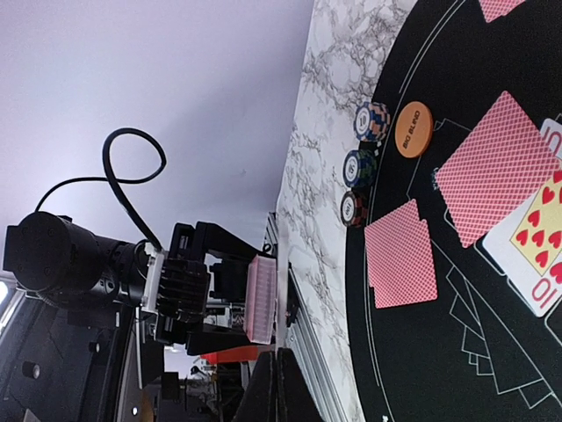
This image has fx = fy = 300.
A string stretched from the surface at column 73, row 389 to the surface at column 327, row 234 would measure 461.2 centimeters.
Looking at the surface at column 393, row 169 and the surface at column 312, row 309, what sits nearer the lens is the surface at column 393, row 169.
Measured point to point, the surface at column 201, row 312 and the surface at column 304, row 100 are 48.3 centimeters apart.
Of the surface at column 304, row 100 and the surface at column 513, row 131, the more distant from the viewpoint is the surface at column 304, row 100.
